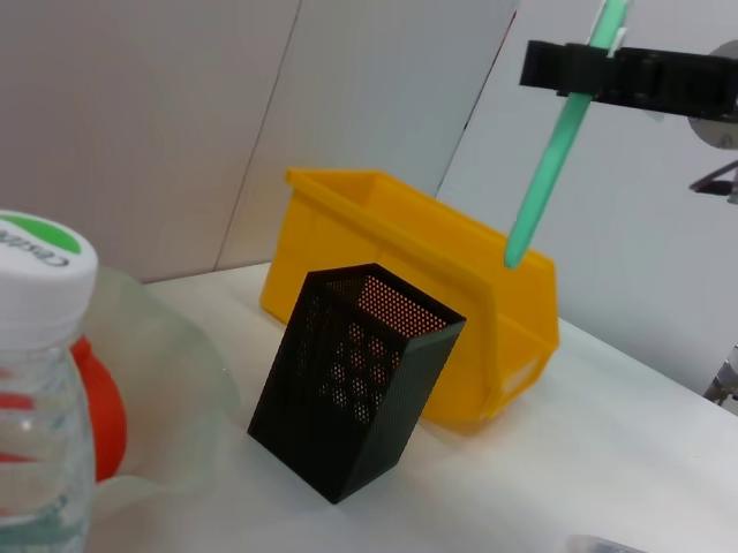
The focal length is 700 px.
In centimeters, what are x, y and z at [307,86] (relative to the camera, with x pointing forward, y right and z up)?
(58.9, -4.5, 16.1)

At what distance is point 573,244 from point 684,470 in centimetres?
34.6

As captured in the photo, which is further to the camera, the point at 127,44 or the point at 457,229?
the point at 457,229

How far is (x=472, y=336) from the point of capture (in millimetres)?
472

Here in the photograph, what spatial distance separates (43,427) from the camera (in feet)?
0.522

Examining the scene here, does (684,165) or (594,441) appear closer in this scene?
(594,441)

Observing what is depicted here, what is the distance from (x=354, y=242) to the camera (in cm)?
50.8

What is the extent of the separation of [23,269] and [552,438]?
493 millimetres

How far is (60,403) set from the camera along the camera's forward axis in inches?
6.40

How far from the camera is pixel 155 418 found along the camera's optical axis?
0.368 metres

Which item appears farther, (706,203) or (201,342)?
(706,203)

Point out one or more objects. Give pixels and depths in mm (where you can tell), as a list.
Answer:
- holder (352,373): 373 mm
- knife (556,161)

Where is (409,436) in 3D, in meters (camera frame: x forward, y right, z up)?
(0.439, 0.031, -0.098)

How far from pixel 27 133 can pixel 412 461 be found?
304 mm

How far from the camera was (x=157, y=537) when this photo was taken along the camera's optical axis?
326 mm

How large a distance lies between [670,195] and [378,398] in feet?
1.934

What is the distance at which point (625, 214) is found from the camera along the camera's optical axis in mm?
842

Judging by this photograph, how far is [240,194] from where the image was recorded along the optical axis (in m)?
0.587
